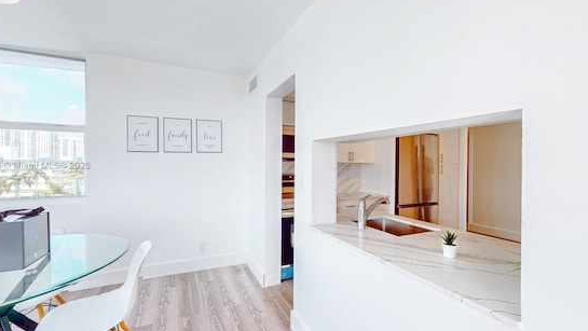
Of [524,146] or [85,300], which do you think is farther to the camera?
[85,300]

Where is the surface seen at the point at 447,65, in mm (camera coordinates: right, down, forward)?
(534, -349, 913)

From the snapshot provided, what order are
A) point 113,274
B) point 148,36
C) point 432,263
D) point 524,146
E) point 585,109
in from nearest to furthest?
point 585,109 → point 524,146 → point 432,263 → point 148,36 → point 113,274

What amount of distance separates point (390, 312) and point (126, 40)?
3.02 meters

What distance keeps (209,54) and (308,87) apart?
1.45m

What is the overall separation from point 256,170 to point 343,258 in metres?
1.88

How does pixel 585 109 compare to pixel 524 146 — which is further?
pixel 524 146

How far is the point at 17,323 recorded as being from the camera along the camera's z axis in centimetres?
158

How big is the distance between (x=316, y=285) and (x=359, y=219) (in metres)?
0.54

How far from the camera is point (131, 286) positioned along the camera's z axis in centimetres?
156

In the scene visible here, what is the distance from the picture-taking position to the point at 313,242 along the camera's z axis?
73.1 inches

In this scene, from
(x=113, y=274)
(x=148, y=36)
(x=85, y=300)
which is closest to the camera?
(x=85, y=300)

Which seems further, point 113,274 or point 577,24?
point 113,274

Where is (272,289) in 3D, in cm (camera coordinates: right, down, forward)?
(-23, 133, 281)

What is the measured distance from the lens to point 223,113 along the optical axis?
3400mm

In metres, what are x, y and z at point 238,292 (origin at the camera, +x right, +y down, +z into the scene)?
(-0.57, 1.32, 2.73)

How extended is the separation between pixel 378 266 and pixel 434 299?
1.02 feet

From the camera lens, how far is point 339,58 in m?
1.56

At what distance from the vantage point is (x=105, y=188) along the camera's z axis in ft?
9.47

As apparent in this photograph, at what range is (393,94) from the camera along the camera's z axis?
45.6 inches

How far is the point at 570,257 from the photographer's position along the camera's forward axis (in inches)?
23.8

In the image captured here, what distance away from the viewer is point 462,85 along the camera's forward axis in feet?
2.83

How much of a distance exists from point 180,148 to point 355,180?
2.32 meters
